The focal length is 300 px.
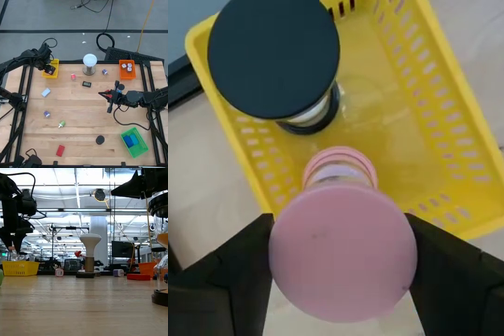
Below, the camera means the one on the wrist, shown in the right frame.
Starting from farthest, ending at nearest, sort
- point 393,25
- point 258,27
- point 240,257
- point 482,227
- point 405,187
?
point 405,187 → point 393,25 → point 482,227 → point 258,27 → point 240,257

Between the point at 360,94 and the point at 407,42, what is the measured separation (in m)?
0.043

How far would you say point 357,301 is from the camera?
87mm

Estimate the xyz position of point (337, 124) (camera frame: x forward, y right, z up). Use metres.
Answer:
(0.197, 0.000, 0.028)

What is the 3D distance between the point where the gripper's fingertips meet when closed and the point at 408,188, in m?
0.100

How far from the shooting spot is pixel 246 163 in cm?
14.2

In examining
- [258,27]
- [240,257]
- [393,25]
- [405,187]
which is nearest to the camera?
[240,257]

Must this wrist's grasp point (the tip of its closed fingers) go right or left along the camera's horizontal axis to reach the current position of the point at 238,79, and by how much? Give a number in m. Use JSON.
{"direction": "left", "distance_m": 0.031}

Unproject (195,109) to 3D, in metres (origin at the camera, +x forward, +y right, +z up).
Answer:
(0.199, -0.097, 0.040)

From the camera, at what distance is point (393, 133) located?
19.7 centimetres

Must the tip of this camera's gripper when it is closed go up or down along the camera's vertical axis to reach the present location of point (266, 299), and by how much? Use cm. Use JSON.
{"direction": "down", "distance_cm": 1.9}

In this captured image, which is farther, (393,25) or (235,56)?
(393,25)

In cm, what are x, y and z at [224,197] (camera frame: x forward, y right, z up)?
(20.3, -7.7, -2.0)

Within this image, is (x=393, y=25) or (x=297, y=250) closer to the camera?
(x=297, y=250)

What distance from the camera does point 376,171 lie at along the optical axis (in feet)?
0.652

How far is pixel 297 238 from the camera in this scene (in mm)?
85

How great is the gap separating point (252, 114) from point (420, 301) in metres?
0.077

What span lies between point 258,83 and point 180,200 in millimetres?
147

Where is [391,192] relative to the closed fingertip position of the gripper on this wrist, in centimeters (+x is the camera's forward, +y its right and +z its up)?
(8.9, 3.6, 0.4)

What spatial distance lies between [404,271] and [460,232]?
0.070 m

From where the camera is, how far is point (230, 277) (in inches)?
2.39

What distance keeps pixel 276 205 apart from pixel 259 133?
0.148 feet

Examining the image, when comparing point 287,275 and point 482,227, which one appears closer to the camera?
point 287,275

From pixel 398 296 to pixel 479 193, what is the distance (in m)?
0.099

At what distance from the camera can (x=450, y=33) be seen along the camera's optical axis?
0.191 meters

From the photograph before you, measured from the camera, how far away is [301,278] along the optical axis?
8.6 centimetres

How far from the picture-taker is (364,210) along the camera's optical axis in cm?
8.4
